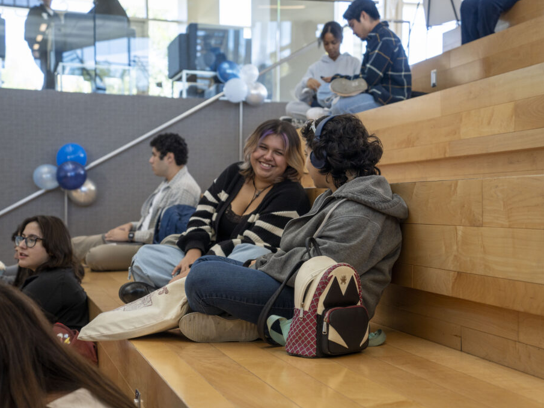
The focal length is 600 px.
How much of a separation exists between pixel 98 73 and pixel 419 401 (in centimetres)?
439

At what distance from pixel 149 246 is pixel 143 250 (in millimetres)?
68

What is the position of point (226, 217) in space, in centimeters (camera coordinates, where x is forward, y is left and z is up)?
(245, 18, -5)

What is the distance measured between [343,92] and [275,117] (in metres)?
2.00

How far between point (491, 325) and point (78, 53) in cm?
427

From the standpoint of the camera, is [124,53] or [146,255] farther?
[124,53]

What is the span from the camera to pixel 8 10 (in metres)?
4.76

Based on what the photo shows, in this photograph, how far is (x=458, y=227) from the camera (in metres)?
1.57

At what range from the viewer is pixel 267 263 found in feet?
5.87

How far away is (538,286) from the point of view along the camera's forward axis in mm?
1329

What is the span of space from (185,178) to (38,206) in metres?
1.57

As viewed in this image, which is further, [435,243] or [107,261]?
[107,261]

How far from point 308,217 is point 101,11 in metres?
3.89

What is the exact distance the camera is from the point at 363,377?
1394mm

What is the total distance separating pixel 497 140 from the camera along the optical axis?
2.21 meters

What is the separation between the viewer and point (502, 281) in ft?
4.68

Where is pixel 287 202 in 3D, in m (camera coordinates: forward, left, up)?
(2.22, -0.06, 0.00)

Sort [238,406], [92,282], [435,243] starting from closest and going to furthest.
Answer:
[238,406] → [435,243] → [92,282]

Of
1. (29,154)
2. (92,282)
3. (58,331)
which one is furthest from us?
(29,154)

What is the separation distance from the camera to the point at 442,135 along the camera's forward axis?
2.53 meters

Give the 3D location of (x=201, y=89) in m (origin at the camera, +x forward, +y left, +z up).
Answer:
(5.24, 0.62, 1.00)

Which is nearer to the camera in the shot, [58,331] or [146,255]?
[58,331]

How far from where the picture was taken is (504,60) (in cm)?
288
